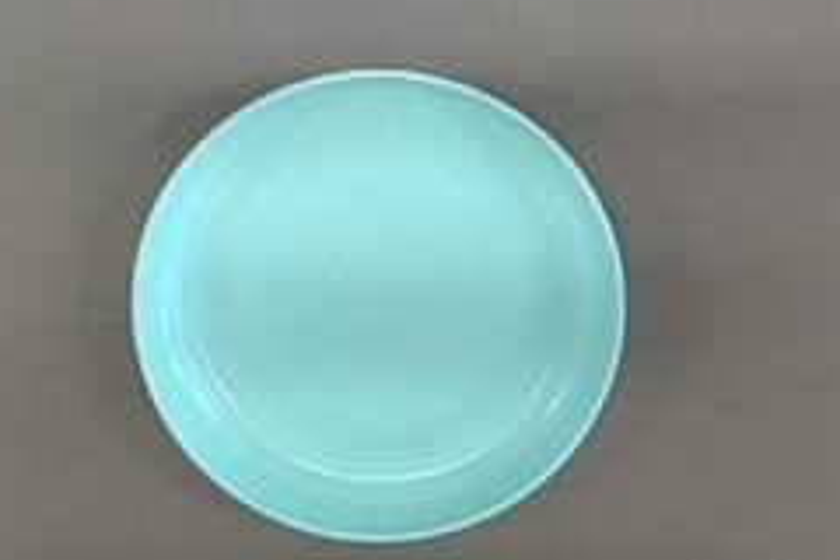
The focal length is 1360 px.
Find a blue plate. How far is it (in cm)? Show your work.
Location: (379, 271)
Edges: (134, 306), (624, 306)
Span in the image = 624 − 134 = 490 px
Real span ≈ 19.8 cm
Depth = focal length × real span ÷ span in the image = 1360 × 19.8 ÷ 490 = 55.0 cm
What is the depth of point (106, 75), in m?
0.555
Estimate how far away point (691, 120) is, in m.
0.558
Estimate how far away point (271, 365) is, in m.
0.571
